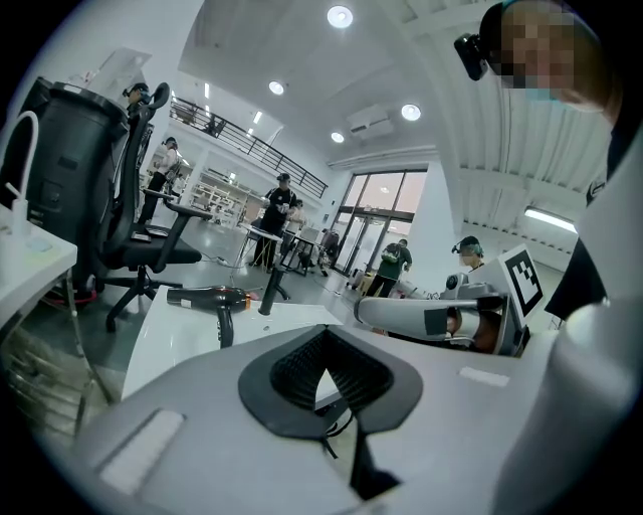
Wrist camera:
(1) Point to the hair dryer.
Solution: [206, 298]
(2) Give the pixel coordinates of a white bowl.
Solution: The camera can't see the white bowl from here.
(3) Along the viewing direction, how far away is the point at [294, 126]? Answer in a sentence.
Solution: Along the camera's viewing axis, the point at [294, 126] is 4.69 meters out.
